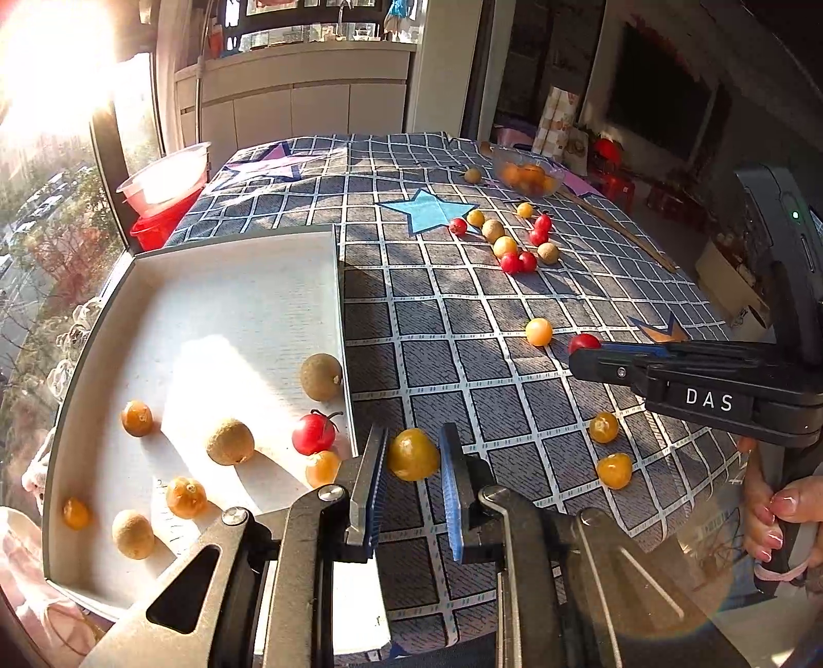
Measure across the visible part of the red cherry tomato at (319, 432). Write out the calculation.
Real size ≈ 2.2 cm
Opposite edges: (295, 426), (336, 437)
Size in pixels = sqrt((336 - 295)^2 + (437 - 426)^2) = 42 px
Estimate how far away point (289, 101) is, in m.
1.083
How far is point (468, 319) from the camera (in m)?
0.246
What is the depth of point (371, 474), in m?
0.085
